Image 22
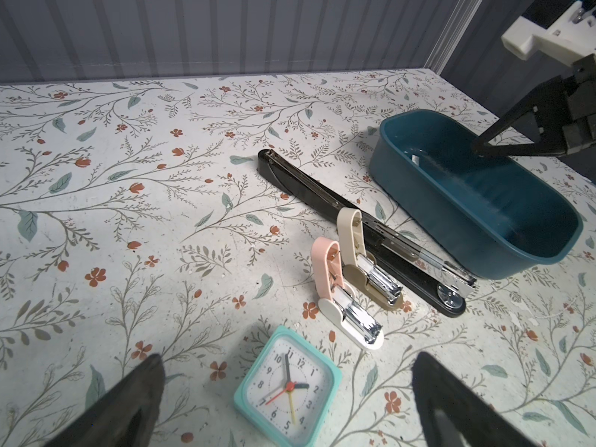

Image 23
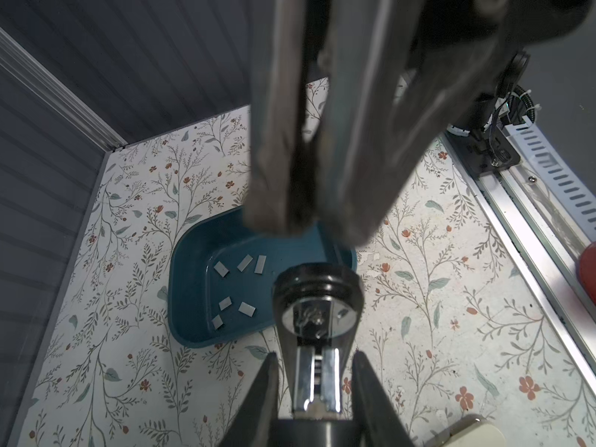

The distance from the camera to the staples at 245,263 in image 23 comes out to 39.6 cm.
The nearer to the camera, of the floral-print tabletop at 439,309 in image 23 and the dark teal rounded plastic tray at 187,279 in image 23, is the floral-print tabletop.
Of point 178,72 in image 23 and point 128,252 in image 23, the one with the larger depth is point 178,72 in image 23.
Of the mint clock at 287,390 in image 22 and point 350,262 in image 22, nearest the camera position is the mint clock at 287,390 in image 22.
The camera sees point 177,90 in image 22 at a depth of 41.3 cm.
